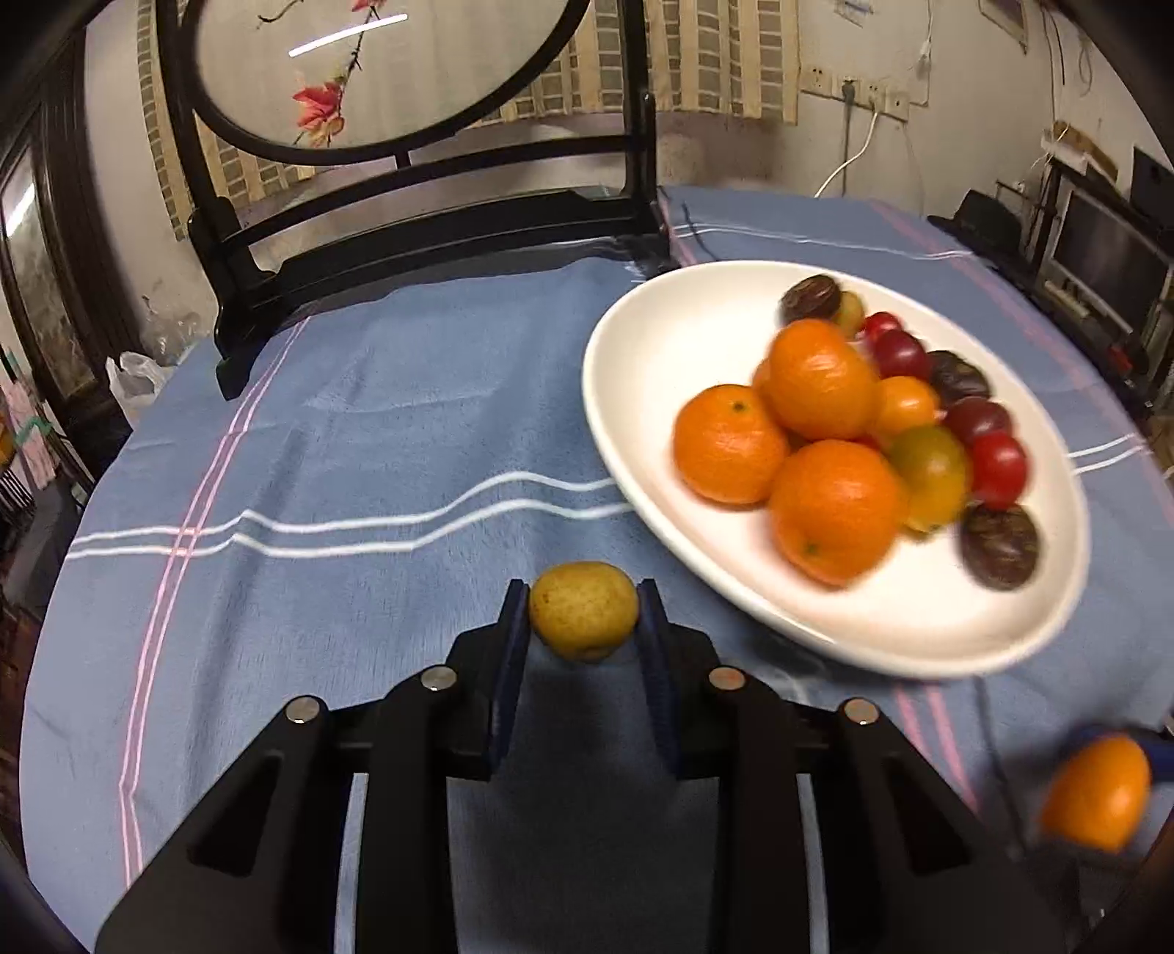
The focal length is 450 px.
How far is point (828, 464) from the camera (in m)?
0.12
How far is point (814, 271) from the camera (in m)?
0.24
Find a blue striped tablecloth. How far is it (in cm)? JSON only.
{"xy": [352, 410], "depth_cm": 22.5}
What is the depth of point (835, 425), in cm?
12.2
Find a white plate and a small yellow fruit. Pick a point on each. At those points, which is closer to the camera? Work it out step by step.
White plate: at (646, 352), depth ~ 20.7 cm
Small yellow fruit: at (582, 610), depth ~ 10.7 cm
Depths: 10.7 < 20.7
Answer: small yellow fruit
